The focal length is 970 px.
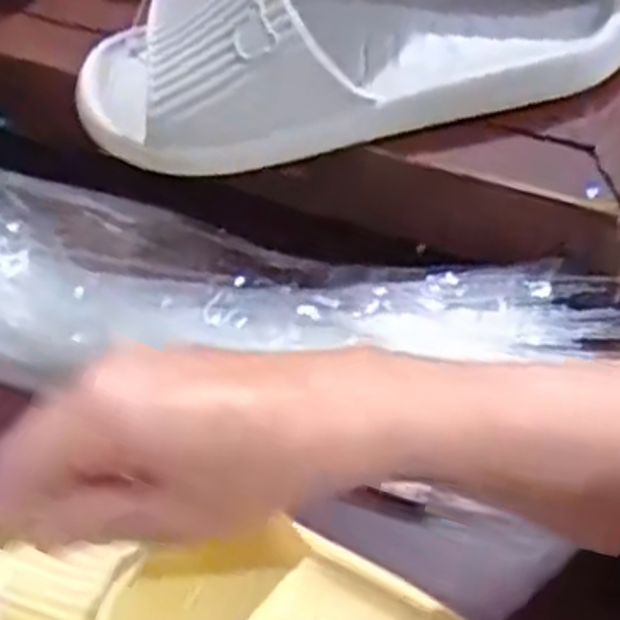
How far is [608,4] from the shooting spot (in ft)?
1.63

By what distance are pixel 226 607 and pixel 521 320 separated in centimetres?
19.8

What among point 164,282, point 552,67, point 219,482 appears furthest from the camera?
point 164,282

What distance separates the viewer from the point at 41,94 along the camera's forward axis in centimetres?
65.0

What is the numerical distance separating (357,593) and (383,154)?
0.720ft

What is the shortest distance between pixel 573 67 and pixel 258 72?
15.0 centimetres

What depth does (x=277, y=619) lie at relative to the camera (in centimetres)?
40.9

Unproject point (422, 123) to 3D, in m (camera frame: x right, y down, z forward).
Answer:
(0.056, -0.089, 0.496)

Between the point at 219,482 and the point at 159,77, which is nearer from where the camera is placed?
the point at 219,482

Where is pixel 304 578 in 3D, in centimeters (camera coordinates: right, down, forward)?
(-0.3, 11.8, 41.7)

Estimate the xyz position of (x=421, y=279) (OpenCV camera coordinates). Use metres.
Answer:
(0.059, -0.015, 0.516)

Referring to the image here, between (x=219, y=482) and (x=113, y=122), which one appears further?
(x=113, y=122)

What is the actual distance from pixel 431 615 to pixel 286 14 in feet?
0.92

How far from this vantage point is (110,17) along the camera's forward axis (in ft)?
2.06

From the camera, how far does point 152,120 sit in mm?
514

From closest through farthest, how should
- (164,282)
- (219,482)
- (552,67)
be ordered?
(219,482), (552,67), (164,282)

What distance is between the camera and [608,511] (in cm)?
34.2

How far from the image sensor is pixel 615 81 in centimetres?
48.7

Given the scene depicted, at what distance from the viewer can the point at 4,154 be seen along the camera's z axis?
0.77 meters

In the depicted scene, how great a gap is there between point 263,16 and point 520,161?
138mm

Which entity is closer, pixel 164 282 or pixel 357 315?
pixel 357 315

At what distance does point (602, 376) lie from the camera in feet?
1.16

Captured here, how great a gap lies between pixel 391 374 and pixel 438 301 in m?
0.18
